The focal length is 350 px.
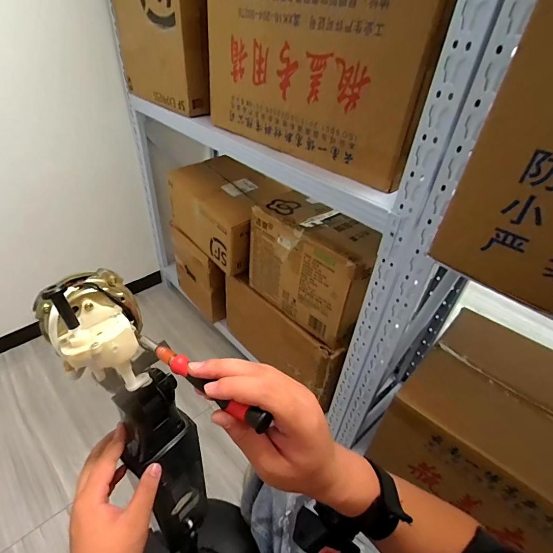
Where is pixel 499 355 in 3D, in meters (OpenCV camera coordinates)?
(0.603, 0.220, 0.996)

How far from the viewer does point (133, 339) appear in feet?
1.00

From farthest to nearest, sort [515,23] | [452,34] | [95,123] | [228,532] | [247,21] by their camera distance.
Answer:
[95,123]
[228,532]
[247,21]
[452,34]
[515,23]

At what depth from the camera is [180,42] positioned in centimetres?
96.5

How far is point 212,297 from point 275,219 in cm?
52.8

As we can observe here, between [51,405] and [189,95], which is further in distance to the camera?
[51,405]

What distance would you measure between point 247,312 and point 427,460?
0.71m

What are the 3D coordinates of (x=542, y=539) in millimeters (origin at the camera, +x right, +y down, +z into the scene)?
(477, 478, 643)

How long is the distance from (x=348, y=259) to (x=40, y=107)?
146.8 cm

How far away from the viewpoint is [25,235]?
155.7 centimetres

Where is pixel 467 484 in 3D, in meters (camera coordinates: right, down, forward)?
(0.377, 0.416, 0.704)

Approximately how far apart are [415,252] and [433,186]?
122 mm

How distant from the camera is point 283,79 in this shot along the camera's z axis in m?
0.80

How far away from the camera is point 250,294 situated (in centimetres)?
120.6

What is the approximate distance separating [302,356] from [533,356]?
59.2 cm

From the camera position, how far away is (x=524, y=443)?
72.6 cm

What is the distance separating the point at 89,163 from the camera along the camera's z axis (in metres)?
1.62

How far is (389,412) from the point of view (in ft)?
2.52

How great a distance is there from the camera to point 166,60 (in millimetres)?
1032

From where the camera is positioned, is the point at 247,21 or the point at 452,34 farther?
the point at 247,21

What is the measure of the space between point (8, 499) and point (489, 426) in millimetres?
1365

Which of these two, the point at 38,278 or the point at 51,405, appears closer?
the point at 51,405

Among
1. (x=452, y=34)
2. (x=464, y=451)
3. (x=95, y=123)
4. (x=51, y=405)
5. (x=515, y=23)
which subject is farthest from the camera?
(x=95, y=123)
